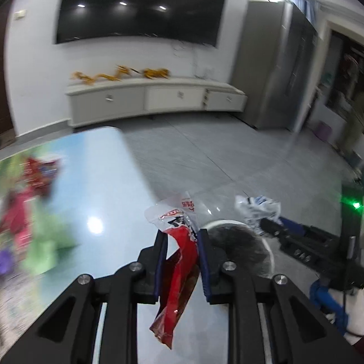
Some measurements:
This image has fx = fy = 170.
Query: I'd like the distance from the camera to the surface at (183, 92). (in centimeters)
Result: 141.6 centimeters
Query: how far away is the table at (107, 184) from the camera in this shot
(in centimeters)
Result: 26.7 centimeters
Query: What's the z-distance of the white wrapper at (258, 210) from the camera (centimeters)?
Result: 23.1 centimeters
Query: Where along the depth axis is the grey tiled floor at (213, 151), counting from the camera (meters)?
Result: 1.292 meters
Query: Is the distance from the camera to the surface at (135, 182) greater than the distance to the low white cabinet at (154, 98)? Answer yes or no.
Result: No
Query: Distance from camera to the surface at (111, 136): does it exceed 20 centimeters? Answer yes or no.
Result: Yes
